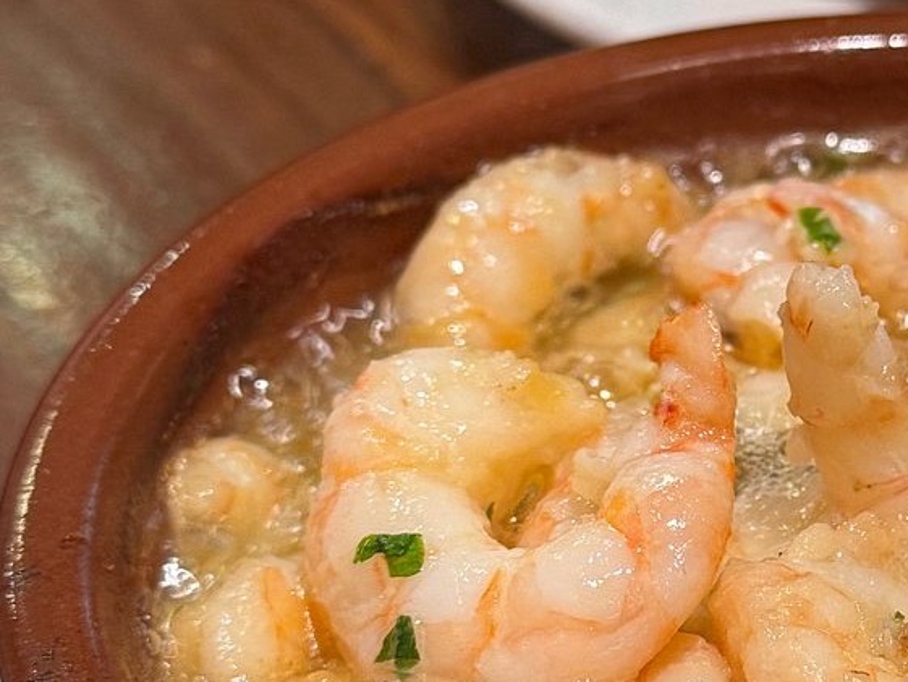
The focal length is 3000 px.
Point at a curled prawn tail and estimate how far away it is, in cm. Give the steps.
Location: (857, 391)
Opposite edges: (803, 266), (899, 493)
Size in the image = √((899 − 803)² + (493 − 266)²) = 246 px
Real size ≈ 2.1 cm
Depth = focal length × real size / size in the image = 3000 × 2.1 / 246 = 25.6 cm
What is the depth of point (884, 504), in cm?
26.4
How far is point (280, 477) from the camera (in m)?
0.280
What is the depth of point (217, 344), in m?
0.284
